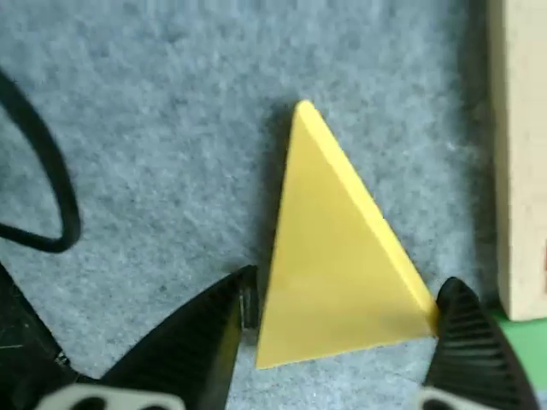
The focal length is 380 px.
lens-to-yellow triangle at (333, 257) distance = 103 mm
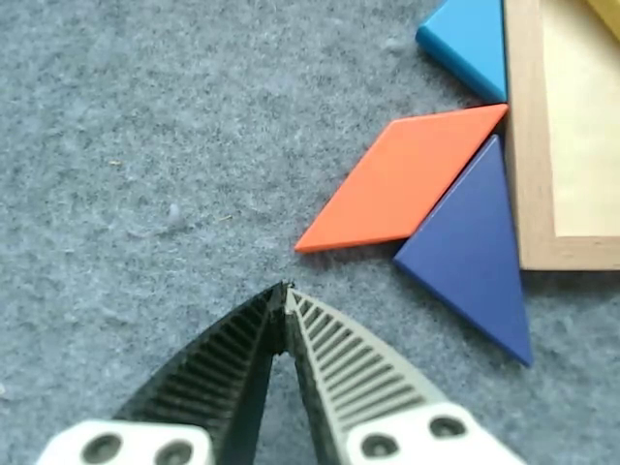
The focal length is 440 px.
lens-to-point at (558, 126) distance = 127 mm
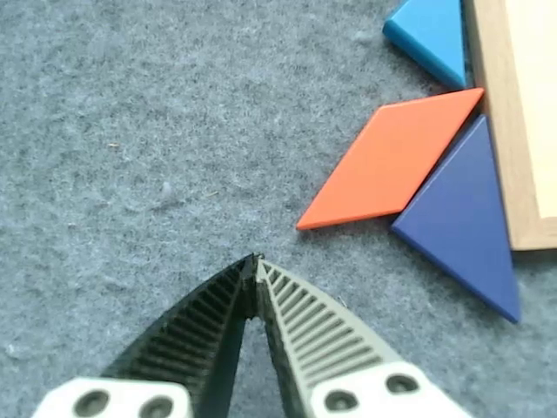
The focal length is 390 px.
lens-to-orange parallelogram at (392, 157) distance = 125 mm
